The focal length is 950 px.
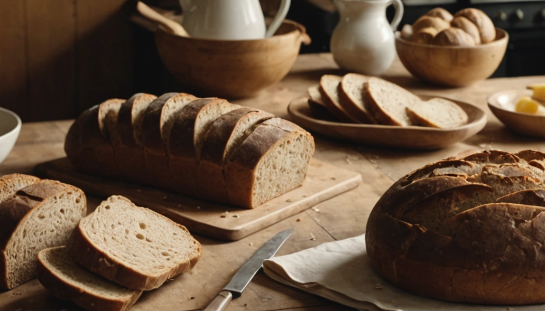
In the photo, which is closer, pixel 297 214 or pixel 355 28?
pixel 297 214

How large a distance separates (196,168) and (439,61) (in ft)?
2.72

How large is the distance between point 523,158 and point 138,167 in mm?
601

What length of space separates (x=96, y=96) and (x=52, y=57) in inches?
8.7

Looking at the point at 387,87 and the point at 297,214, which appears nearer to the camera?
the point at 297,214

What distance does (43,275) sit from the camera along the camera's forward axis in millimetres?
1121

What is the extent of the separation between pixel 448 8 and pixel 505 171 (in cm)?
226

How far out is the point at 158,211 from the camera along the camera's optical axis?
1.43 meters

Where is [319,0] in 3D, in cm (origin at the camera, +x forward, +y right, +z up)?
(325, 16, 53)

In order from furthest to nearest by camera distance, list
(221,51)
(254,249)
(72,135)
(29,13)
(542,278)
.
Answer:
(29,13), (221,51), (72,135), (254,249), (542,278)

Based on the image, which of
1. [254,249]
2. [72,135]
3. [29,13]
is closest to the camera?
[254,249]

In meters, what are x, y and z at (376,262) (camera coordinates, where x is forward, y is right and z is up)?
(1.17, 0.13, -0.13)

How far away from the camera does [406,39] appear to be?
2.17 metres

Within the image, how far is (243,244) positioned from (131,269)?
0.25m

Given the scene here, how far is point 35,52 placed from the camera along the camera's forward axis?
137 inches

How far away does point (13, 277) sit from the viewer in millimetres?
1182

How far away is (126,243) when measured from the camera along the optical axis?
3.96 ft

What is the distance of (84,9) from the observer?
3498mm

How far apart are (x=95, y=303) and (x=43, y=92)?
257cm

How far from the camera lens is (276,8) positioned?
10.7 ft

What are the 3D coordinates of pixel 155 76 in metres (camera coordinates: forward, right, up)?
(3.34, -0.41, 0.28)

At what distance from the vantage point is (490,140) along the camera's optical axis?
1.78 metres

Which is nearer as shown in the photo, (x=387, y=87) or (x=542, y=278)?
(x=542, y=278)
